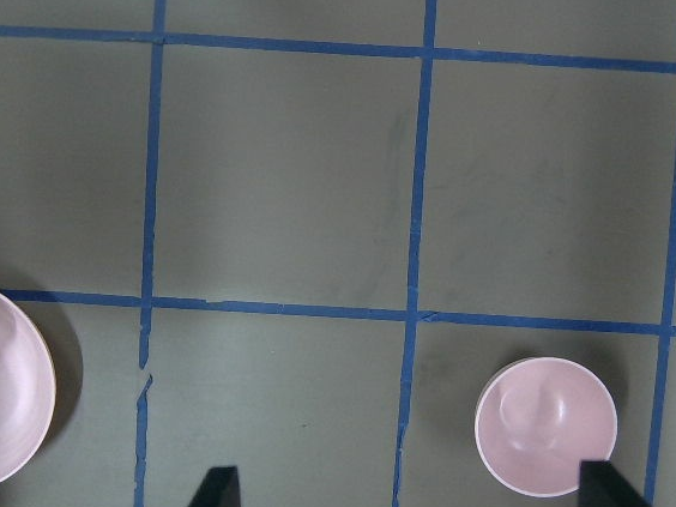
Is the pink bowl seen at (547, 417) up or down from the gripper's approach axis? down
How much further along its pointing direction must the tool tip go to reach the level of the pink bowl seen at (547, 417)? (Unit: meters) 0.349
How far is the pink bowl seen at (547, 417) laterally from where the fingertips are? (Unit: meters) right 0.155
